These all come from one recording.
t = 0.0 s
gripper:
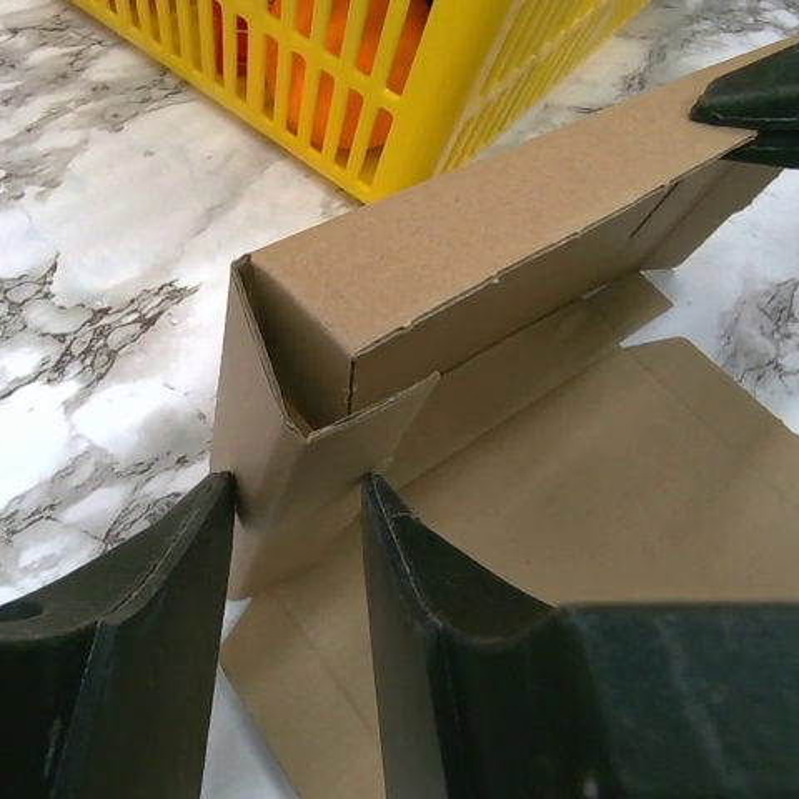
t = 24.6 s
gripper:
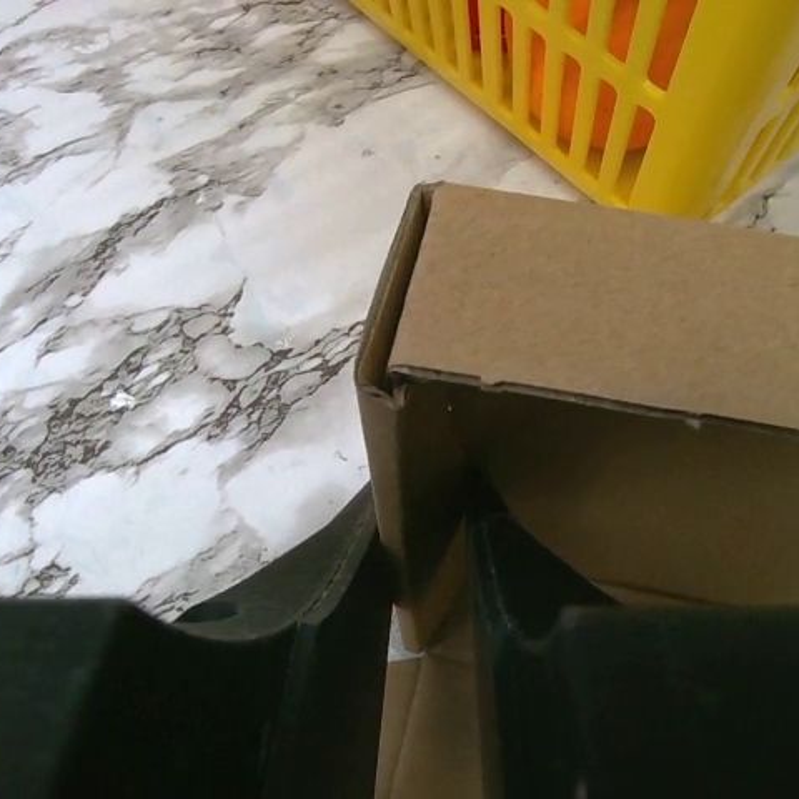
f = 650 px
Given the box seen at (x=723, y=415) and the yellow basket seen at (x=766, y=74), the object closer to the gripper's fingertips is the box.
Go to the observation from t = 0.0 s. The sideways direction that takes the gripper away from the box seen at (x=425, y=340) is left.
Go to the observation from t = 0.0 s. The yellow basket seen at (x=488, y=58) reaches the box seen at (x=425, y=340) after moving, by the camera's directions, 38 mm left, 106 mm down and 105 mm back.
